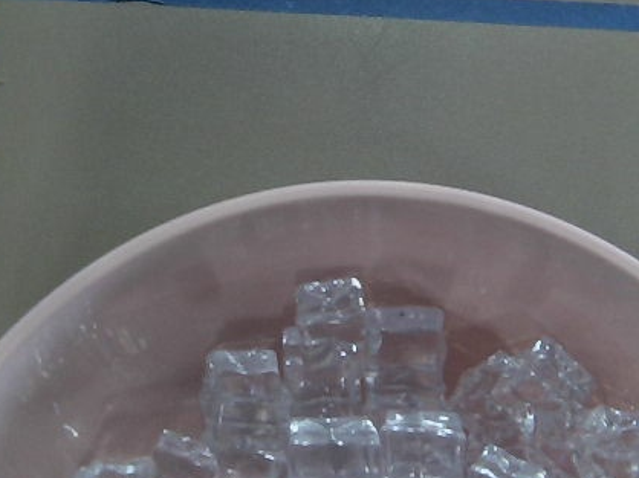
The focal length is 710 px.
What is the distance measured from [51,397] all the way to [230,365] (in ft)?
0.184

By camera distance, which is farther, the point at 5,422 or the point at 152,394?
the point at 152,394

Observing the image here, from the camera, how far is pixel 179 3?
0.259 metres

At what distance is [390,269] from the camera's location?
186 mm

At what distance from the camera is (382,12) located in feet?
0.847

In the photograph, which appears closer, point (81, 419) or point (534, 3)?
point (81, 419)

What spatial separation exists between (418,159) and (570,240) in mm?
108

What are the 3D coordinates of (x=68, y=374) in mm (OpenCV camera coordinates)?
(-59, 32, 167)

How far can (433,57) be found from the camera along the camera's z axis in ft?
0.839

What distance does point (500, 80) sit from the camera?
0.836 ft

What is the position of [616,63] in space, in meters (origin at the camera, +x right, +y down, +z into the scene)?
(0.108, -0.064, 0.256)

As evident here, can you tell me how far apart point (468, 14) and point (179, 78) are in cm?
10.8

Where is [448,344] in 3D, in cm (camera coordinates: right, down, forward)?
(3.8, 3.1, 21.0)

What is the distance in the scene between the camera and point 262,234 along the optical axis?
0.524 feet

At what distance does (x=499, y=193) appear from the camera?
9.83 inches

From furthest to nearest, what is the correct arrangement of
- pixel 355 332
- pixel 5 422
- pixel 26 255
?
pixel 26 255 → pixel 355 332 → pixel 5 422

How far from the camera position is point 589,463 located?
0.188 metres

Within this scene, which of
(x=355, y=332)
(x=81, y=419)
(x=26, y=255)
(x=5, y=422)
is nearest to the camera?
(x=5, y=422)

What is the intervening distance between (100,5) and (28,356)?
6.15 inches

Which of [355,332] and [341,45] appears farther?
[341,45]

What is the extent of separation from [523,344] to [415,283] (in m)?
0.037

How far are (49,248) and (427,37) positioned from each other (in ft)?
0.507

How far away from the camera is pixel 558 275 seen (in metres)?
0.161
